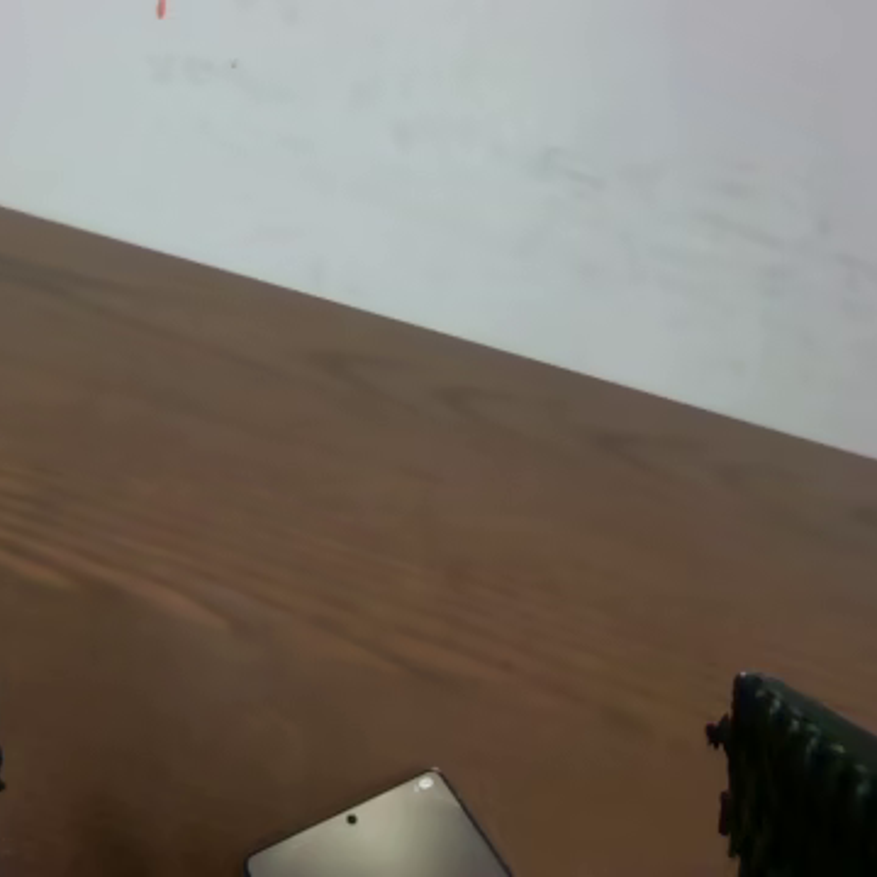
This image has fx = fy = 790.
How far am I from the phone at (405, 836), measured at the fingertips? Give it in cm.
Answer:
18.2 centimeters
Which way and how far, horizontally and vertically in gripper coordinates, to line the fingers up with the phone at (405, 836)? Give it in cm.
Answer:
0.8 centimeters to the right and 15.3 centimeters down
